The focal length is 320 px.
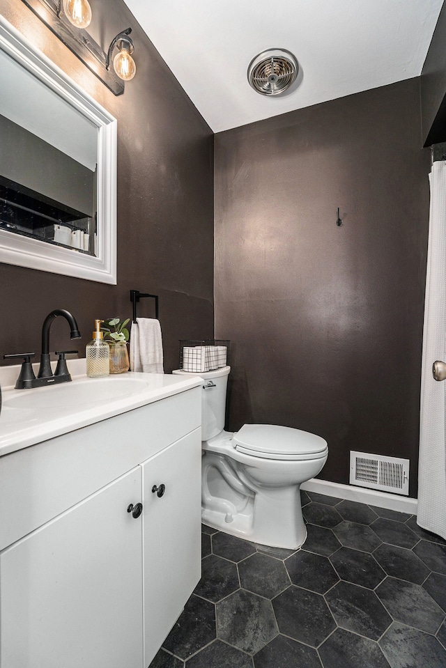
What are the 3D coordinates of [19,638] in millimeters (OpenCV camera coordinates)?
(-323, 482, 501)

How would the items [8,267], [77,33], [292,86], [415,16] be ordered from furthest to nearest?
[292,86] > [415,16] > [77,33] > [8,267]

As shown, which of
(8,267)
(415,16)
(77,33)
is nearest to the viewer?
(8,267)

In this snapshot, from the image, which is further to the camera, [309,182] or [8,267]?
[309,182]

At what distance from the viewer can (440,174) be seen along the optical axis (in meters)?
1.63

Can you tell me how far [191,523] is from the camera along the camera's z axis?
1.07 meters

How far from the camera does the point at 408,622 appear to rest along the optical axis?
1.06 metres

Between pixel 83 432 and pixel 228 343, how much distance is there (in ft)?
5.39

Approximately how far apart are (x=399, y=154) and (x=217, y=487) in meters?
2.12

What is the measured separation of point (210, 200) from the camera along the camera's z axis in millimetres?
2271

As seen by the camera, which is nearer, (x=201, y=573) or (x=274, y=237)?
(x=201, y=573)

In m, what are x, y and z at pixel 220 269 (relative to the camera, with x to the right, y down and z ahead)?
(-0.02, -0.46, 2.28)

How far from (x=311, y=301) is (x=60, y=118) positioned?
1.54 metres

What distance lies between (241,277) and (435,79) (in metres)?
1.40

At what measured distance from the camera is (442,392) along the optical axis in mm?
1550

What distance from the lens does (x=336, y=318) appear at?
1936 millimetres

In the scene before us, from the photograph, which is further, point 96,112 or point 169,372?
point 169,372

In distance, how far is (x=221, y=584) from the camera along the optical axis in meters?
1.22

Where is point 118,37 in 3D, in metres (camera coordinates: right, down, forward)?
(-0.42, -1.21, 1.29)

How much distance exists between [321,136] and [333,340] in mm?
1290

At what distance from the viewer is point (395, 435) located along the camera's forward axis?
1.80 metres

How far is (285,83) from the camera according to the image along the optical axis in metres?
1.83

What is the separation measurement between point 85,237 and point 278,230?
1.30m
